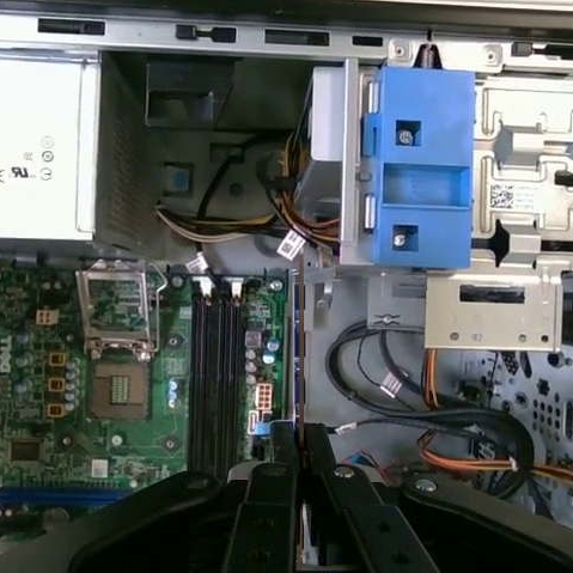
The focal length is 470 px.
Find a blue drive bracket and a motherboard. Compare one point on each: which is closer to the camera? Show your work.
Blue drive bracket: pixel (418, 135), depth ≈ 19.6 cm
Motherboard: pixel (86, 416), depth ≈ 34.3 cm
Comparison: 19.6 < 34.3
Closer to the camera: blue drive bracket
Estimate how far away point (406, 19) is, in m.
0.191
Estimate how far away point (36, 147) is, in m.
0.201
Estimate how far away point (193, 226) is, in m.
0.340
